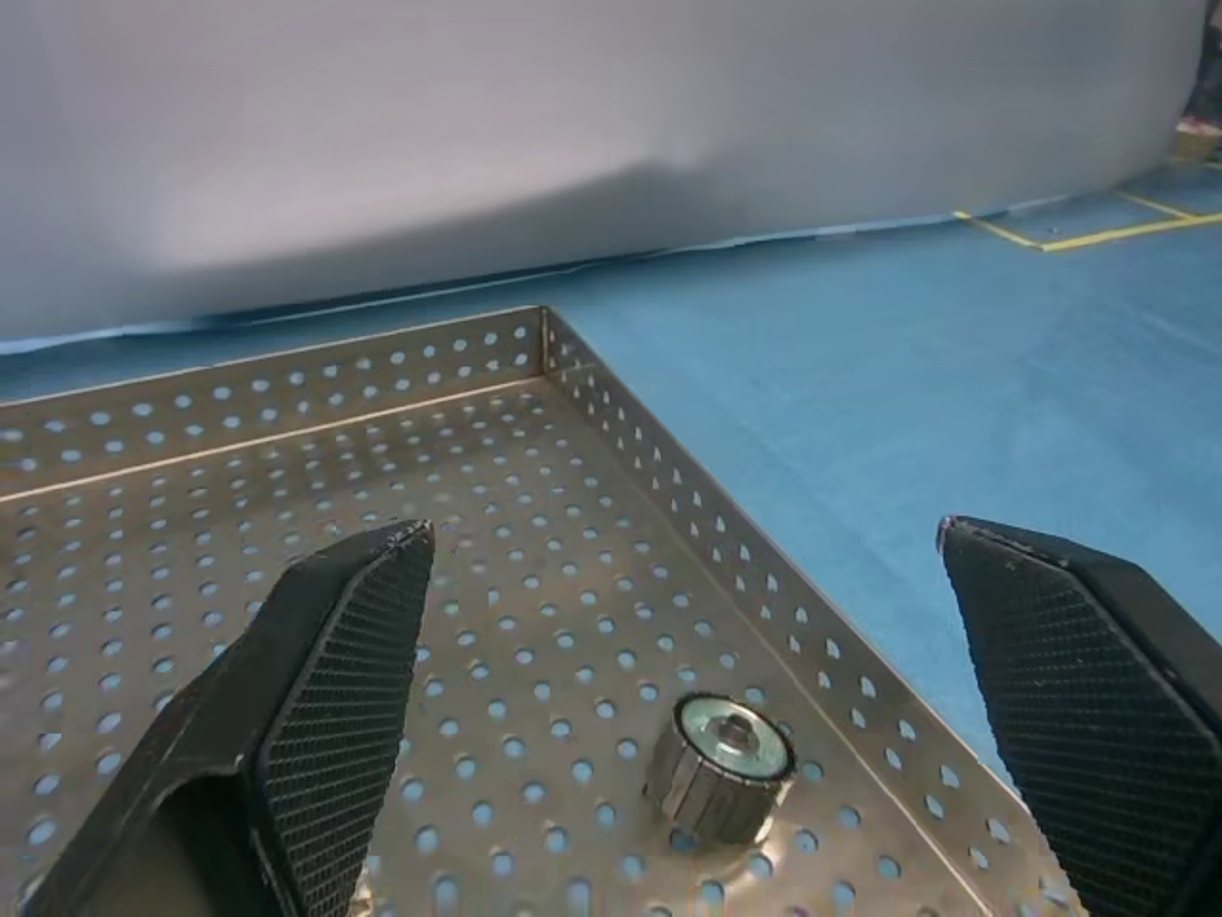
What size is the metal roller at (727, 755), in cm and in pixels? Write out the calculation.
Actual size ≈ 3.8 cm
Edge pixels: (689, 832), (750, 709)
Size in the image = √((750 - 689)² + (832 - 709)²) = 137 px
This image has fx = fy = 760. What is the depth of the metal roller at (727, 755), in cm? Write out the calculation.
Distance from the camera = focal length × actual size / size in the image = 760 × 3.8 / 137 = 21.1 cm
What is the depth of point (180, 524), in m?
0.315
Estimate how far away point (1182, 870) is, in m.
0.064
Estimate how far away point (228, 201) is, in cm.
40.1
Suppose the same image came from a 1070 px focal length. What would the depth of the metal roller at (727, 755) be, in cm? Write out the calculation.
Distance from the camera = focal length × actual size / size in the image = 1070 × 3.8 / 137 = 29.7 cm
